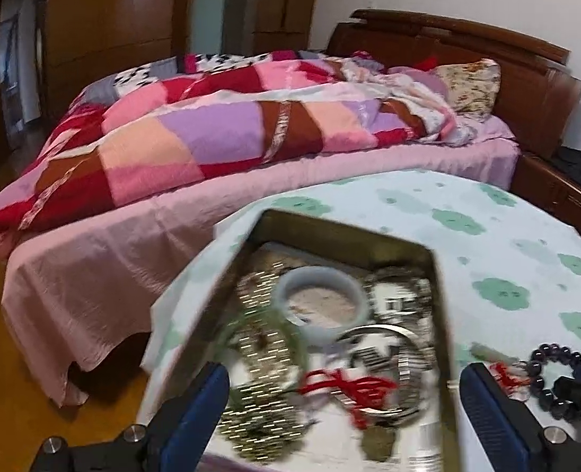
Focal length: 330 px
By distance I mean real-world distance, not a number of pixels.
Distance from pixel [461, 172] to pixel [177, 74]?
149.7cm

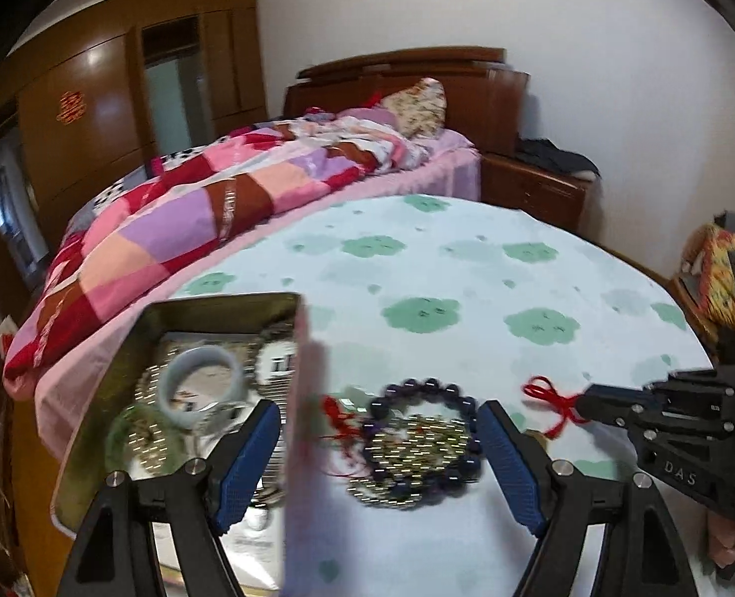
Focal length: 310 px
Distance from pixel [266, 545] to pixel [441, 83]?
186.7cm

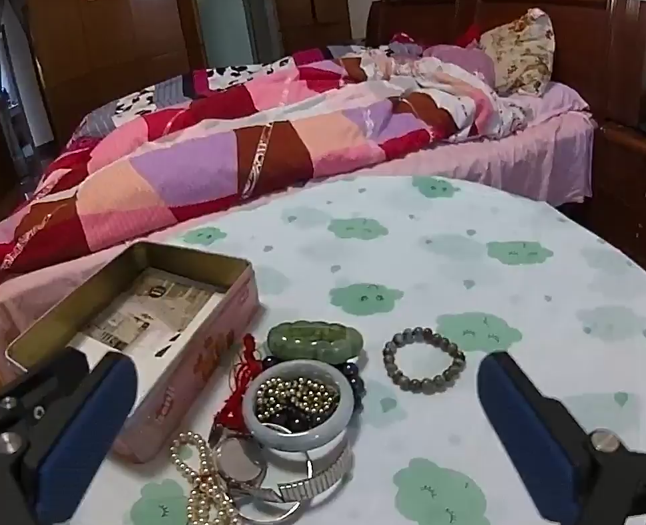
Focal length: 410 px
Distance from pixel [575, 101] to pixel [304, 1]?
256.9cm

